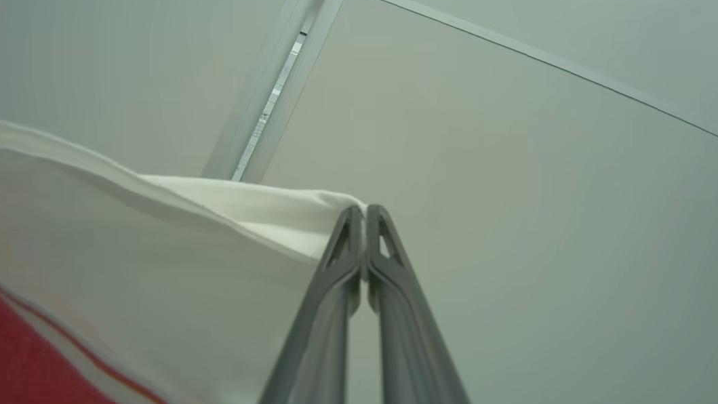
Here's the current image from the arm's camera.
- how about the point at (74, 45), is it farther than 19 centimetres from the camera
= yes
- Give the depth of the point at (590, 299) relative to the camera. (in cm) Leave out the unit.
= 41.9
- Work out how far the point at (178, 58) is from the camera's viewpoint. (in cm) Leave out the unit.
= 42.7
